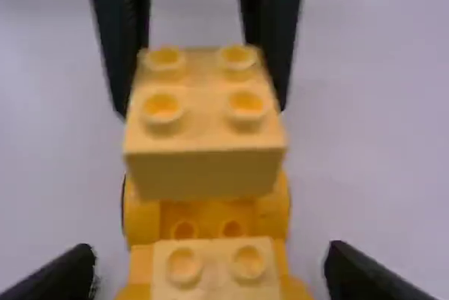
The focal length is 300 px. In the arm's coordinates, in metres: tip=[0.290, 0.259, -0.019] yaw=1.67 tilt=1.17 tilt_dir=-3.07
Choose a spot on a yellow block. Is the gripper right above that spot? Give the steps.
Yellow block: at (205, 174)
Spot straight below the gripper: (211, 259)
Error right in the image ≈ -0.004 m
Error up in the image ≈ 0.001 m
Image right, in the arm's axes = (cos(yaw), sin(yaw)) = (cos(1.67), sin(1.67)) = (-0.099, 0.995)
Image up, in the arm's axes = (-sin(yaw), cos(yaw)) = (-0.995, -0.099)
Move = error right × image right + error up × image up = -0.004 × (-0.099, 0.995) + 0.001 × (-0.995, -0.099) = (-0.001, -0.004) m
Goal = tip + move = (0.290, 0.259) + (-0.001, -0.004) = (0.289, 0.255) m
Distance to move = √((-0.001)² + (-0.004)²) = 0.004 m
Lined up (within 0.02 m)? 0.004 < 0.02, so yes
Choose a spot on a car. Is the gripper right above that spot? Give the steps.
Car: at (142, 218)
Spot straight below the gripper: (211, 259)
Error right in the image ≈ -0.021 m
Error up in the image ≈ 0.005 m
Image right, in the arm's axes = (cos(yaw), sin(yaw)) = (cos(1.67), sin(1.67)) = (-0.099, 0.995)
Image up, in the arm's axes = (-sin(yaw), cos(yaw)) = (-0.995, -0.099)
Move = error right × image right + error up × image up = -0.021 × (-0.099, 0.995) + 0.005 × (-0.995, -0.099) = (-0.003, -0.021) m
Goal = tip + move = (0.290, 0.259) + (-0.003, -0.021) = (0.287, 0.238) m
Distance to move = √((-0.003)² + (-0.021)²) = 0.021 m
Lined up (within 0.02 m)? 0.021 ≥ 0.02, so no
